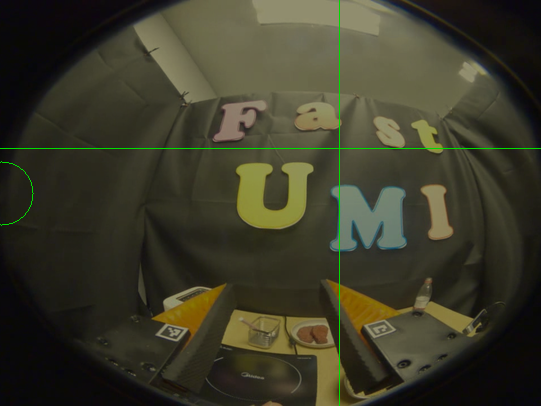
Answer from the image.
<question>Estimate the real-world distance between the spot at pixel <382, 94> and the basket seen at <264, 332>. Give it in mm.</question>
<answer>I'd say 3029mm.</answer>
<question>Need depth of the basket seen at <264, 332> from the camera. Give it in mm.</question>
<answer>The depth is 395mm.</answer>
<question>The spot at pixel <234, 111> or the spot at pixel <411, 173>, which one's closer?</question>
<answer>That would be the spot at pixel <411, 173>.</answer>
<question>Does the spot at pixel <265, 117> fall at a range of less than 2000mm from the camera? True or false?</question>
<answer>True</answer>
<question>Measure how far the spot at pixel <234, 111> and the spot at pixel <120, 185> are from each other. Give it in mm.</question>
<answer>Straight line: 830mm.</answer>
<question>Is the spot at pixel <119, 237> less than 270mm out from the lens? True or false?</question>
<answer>False</answer>
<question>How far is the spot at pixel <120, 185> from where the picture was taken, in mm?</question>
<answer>That's 637mm.</answer>
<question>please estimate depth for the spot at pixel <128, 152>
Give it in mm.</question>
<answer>I'd say 681mm.</answer>
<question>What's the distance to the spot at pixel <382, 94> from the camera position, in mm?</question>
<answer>Looks like 1734mm.</answer>
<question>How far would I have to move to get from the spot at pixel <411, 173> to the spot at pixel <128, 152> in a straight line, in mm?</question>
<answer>Roughly 1459mm in a straight line.</answer>
